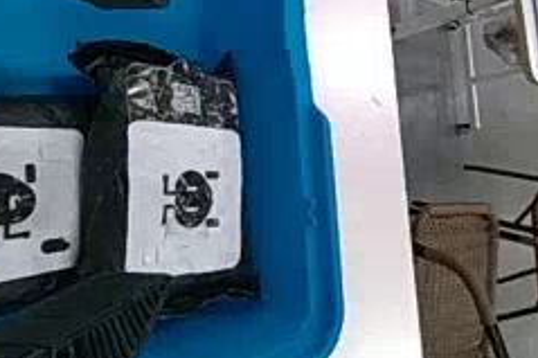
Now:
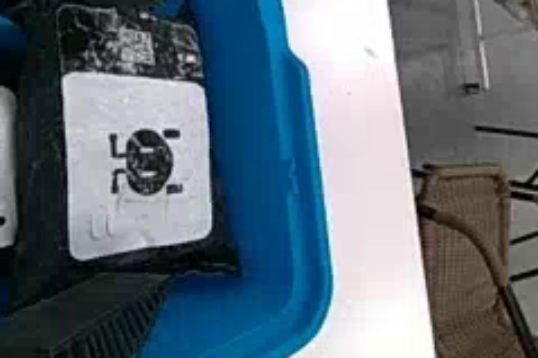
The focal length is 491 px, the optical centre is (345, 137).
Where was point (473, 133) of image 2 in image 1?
[463, 172]
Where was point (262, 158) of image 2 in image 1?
[286, 198]
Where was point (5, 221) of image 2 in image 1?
[69, 246]
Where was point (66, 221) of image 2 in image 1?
[124, 249]
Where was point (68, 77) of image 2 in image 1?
[133, 125]
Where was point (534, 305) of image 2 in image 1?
[519, 345]
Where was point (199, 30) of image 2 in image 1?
[236, 83]
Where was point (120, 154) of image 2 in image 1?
[170, 191]
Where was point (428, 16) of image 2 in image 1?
[425, 57]
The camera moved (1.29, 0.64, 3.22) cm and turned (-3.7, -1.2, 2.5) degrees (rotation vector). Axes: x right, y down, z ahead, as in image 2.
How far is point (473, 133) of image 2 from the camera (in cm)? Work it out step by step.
In image 1: (463, 172)
Lens distortion: small
With the camera's turn undone = (463, 172) rotated by (3.7, 1.2, -2.5) degrees = (474, 135)
Parallax in y = 135 - 133 = 2 px, too small to triangulate
Depth ≈ 212.2 cm
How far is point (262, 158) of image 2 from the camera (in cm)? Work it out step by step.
In image 1: (286, 198)
Lens distortion: small
With the camera's turn undone = (286, 198) rotated by (3.7, 1.2, -2.5) degrees = (299, 168)
Parallax in x = 299 - 262 = 37 px
Pixels from centre = 299 - 345 = -46 px
Depth = (focal length · move right - pixels from centre · move ahead) / parallax = (491 · 1.29 - (-46) · 3.22) / 37 = (633.39 - (-148.12)) / 37 = 781.51 / 37 = 21.1 cm
